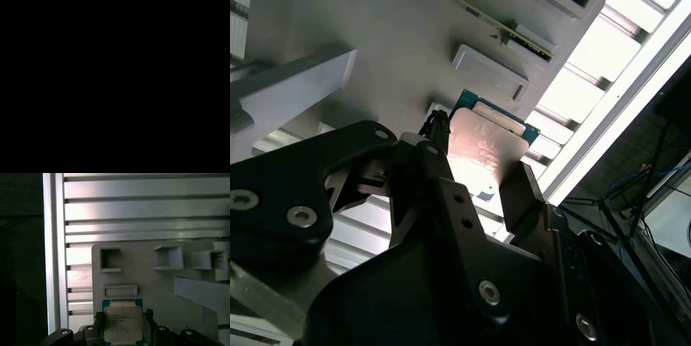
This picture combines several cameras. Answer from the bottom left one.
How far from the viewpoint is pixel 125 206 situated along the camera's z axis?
256 mm

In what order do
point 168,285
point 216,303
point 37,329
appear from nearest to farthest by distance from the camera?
1. point 216,303
2. point 168,285
3. point 37,329

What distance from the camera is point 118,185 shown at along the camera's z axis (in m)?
0.257

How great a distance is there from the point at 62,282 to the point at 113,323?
0.138 meters

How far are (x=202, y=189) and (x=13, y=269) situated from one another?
1.268 meters

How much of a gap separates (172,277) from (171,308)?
5.3 centimetres

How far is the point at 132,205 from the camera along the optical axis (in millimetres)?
256

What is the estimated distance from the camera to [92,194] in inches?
10.05

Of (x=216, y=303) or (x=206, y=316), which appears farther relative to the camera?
(x=206, y=316)

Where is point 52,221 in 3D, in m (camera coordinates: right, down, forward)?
(-0.112, -0.071, 0.253)

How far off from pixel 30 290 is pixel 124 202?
1106mm

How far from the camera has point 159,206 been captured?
0.844 ft

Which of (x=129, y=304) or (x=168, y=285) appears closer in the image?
(x=129, y=304)

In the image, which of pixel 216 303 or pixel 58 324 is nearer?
pixel 216 303

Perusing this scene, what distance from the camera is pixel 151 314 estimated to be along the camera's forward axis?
15.2 centimetres

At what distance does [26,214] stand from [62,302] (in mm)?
1127

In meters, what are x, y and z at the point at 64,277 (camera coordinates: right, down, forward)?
(-0.089, 0.027, 0.252)

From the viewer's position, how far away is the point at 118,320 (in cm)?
15.4

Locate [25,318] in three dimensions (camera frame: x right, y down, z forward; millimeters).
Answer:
(-682, 433, 1072)

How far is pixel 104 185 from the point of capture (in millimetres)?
256

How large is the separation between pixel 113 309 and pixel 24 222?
1226 mm

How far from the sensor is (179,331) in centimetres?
24.5

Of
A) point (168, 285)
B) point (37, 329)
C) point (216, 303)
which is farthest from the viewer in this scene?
point (37, 329)
